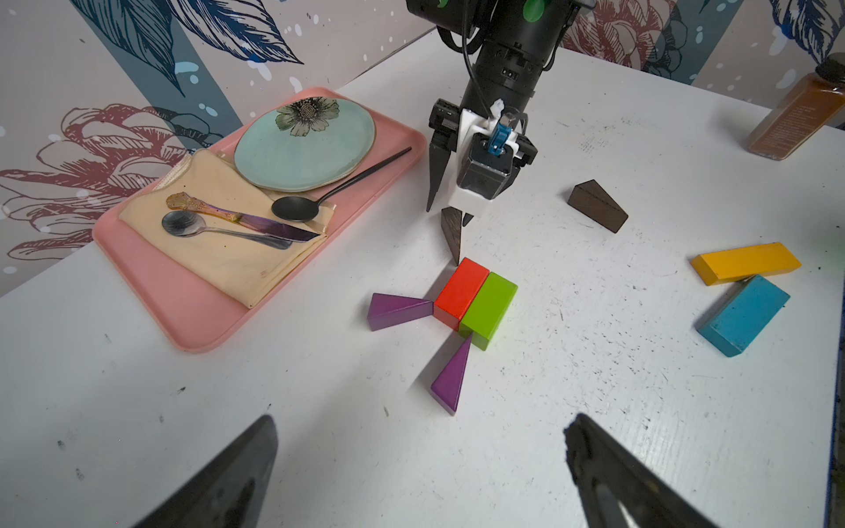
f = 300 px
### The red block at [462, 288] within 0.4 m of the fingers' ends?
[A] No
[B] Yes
[B] Yes

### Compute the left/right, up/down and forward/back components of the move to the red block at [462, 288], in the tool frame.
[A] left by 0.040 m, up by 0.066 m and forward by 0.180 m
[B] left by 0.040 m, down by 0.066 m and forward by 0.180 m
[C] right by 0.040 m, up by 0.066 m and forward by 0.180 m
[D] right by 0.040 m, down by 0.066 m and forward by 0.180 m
[D] right by 0.040 m, down by 0.066 m and forward by 0.180 m

